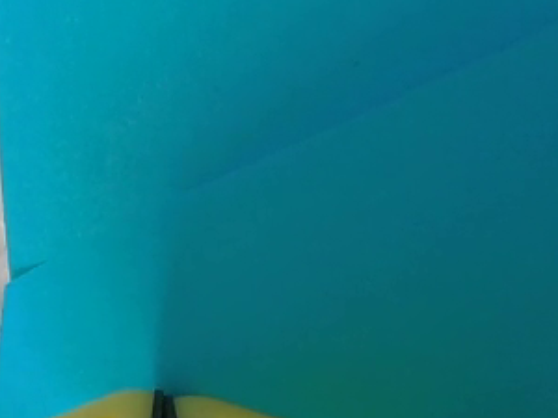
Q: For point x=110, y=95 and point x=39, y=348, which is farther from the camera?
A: point x=39, y=348
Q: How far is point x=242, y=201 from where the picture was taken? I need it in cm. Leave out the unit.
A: 7.1
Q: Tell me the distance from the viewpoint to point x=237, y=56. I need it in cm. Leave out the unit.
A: 6.4
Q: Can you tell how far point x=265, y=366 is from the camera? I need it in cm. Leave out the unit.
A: 7.9
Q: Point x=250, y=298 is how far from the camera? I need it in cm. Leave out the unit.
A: 7.5
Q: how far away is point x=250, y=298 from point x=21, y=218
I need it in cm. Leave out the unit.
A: 3.8
